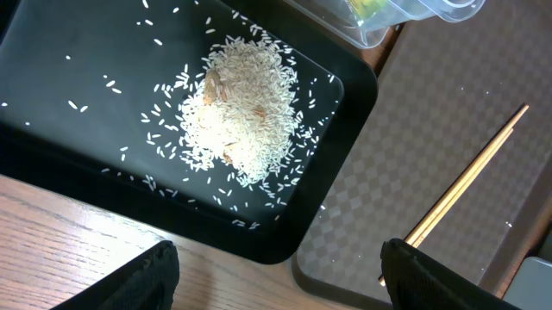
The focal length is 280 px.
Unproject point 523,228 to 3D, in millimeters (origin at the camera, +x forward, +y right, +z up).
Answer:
(372, 329, -98)

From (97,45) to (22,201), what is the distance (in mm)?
136

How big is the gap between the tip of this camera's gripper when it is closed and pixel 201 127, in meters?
0.167

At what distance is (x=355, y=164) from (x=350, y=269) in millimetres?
120

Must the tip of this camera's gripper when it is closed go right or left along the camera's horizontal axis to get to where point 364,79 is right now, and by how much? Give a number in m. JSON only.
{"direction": "right", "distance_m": 0.076}

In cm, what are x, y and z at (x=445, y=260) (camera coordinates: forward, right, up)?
(34.6, 20.8, -13.1)

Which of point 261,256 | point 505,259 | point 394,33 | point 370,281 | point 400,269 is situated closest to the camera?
point 400,269

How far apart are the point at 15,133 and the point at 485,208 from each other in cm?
48.1

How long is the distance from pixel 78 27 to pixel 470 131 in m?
0.388

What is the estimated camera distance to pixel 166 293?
9.2cm

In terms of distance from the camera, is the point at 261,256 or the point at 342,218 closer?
the point at 261,256

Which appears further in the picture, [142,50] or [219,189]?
[219,189]

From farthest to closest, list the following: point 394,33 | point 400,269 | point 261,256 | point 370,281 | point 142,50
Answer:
point 370,281 → point 394,33 → point 261,256 → point 142,50 → point 400,269

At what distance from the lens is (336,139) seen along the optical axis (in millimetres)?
263

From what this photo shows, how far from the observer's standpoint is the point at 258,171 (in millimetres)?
259

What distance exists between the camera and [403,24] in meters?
0.267

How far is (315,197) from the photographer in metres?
0.261

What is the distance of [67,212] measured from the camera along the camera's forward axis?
0.742ft

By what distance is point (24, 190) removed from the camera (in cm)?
21.5

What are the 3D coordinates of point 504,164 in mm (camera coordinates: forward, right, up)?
(340, 277, -10)

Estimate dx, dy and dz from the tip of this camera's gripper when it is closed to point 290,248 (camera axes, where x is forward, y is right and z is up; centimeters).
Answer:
(15.6, 1.2, -5.0)

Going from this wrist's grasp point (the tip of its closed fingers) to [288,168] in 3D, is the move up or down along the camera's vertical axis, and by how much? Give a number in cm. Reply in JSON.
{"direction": "up", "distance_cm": 2.2}

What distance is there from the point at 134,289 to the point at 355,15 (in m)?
0.256

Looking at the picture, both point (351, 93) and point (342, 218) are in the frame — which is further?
point (342, 218)

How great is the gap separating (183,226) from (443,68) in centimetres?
29.8

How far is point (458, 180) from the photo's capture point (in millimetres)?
325

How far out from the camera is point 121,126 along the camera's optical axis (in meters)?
0.222
